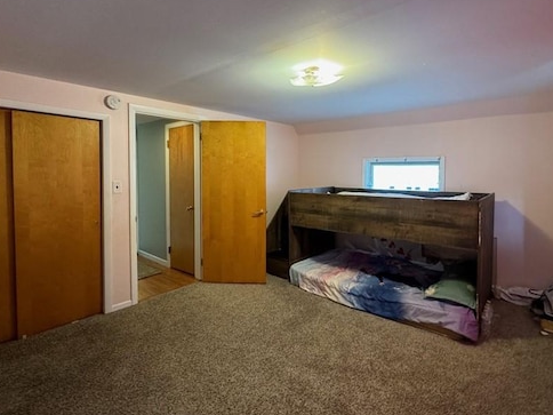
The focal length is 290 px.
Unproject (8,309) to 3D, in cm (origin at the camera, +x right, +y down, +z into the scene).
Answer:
(-213, 79, 257)

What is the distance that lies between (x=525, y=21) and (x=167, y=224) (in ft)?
14.0

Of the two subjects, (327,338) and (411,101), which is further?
(411,101)

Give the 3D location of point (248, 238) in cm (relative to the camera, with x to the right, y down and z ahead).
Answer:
(-32, 35, 362)

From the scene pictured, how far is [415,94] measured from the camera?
266cm

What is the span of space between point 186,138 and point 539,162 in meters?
4.00

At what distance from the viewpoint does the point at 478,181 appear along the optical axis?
3194 millimetres

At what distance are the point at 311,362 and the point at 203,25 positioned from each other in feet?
7.35

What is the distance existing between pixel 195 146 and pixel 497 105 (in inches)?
134

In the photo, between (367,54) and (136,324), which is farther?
(136,324)

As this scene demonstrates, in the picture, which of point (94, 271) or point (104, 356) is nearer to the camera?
point (104, 356)

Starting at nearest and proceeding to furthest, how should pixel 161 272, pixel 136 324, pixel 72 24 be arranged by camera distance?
1. pixel 72 24
2. pixel 136 324
3. pixel 161 272

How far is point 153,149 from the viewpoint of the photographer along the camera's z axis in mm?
4462

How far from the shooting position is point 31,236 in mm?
2592

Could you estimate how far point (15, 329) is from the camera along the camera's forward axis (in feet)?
8.58

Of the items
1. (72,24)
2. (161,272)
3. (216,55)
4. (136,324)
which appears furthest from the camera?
(161,272)

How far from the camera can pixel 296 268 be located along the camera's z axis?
3.59m

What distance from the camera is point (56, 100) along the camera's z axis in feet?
8.38

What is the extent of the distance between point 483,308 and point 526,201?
1238mm

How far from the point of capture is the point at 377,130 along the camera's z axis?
3.87 meters

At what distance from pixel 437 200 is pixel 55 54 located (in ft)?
10.0

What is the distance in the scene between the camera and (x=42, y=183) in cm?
260

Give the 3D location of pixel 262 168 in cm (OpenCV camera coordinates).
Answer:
(-16, -48, 353)
